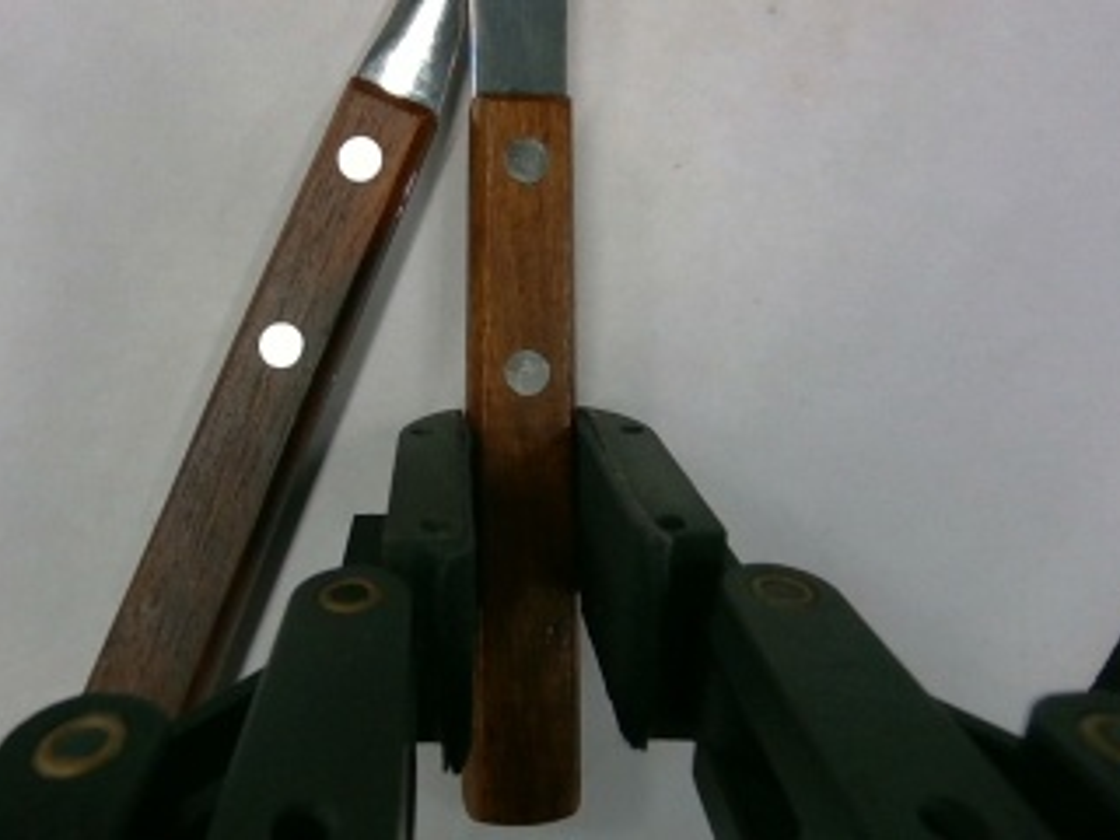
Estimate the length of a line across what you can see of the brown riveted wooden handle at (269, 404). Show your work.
Physical span ≈ 1.4 cm
Opposite edges: (219, 383), (312, 423)
Span in the image = √((312 - 219)² + (423 - 383)²) = 101 px
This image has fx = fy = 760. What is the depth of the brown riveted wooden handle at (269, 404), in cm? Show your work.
Distance from the camera = focal length × physical span / span in the image = 760 × 1.4 / 101 = 10.5 cm
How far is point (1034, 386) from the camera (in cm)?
10.8
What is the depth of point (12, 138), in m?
0.11
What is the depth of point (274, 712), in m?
0.05
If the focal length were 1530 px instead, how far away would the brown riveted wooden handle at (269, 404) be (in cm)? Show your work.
Distance from the camera = focal length × physical span / span in the image = 1530 × 1.4 / 101 = 21.2 cm
